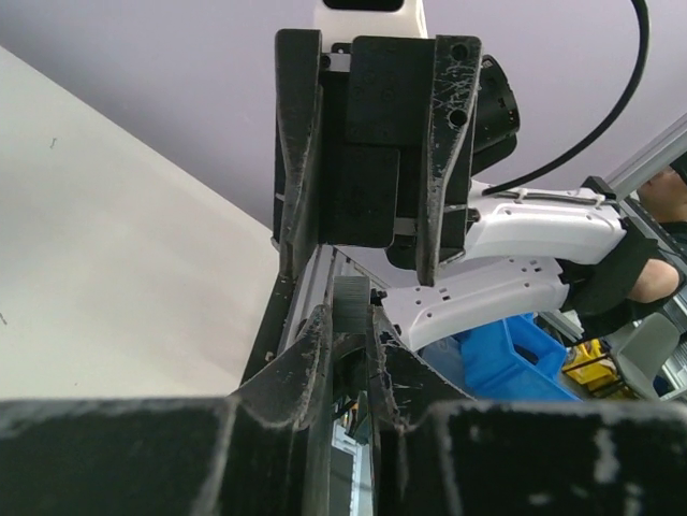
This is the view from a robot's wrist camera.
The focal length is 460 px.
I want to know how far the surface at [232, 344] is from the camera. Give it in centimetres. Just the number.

53.8

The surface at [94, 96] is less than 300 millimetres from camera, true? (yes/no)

No

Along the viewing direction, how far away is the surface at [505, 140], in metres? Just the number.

0.312

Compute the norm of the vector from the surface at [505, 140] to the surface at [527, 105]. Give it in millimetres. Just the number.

421

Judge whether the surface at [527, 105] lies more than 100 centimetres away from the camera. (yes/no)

No

